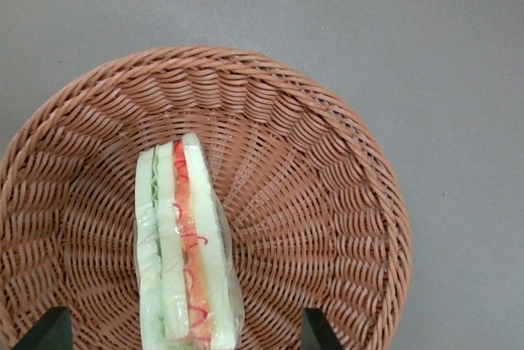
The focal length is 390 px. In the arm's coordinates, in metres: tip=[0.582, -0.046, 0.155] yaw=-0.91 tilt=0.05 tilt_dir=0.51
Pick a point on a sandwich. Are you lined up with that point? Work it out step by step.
Sandwich: pixel (180, 262)
Where the gripper would land: (194, 278)
Error right in the image ≈ -0.008 m
Error up in the image ≈ 0.006 m
Image right, in the arm's axes = (cos(yaw), sin(yaw)) = (cos(-0.91), sin(-0.91)) = (0.614, -0.790)
Image up, in the arm's axes = (-sin(yaw), cos(yaw)) = (0.790, 0.614)
Move = error right · image right + error up · image up = -0.008 · (0.614, -0.790) + 0.006 · (0.790, 0.614) = (0.000, 0.010) m
New position = tip + move = (0.582, -0.046) + (0.000, 0.010) = (0.582, -0.036) m
Length of the move = √(0.000² + 0.010²) = 0.010 m
Lined up (within 0.02 m)? 0.010 < 0.02, so yes
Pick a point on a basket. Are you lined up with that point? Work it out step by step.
Basket: pixel (316, 244)
Where the gripper would land: (194, 278)
Error right in the image ≈ 0.091 m
Error up in the image ≈ -0.010 m (measured parallel to the ground, though from here the point appears above the landing spot)
Image right, in the arm's axes = (cos(yaw), sin(yaw)) = (cos(-0.91), sin(-0.91)) = (0.614, -0.790)
Image up, in the arm's axes = (-sin(yaw), cos(yaw)) = (0.790, 0.614)
Move = error right · image right + error up · image up = 0.091 · (0.614, -0.790) + (-0.010) · (0.790, 0.614) = (0.048, -0.078) m
New position = tip + move = (0.582, -0.046) + (0.048, -0.078) = (0.630, -0.124) m
Length of the move = √(0.048² + (-0.078)²) = 0.092 m
Lined up (within 0.02 m)? 0.092 ≥ 0.02, so no
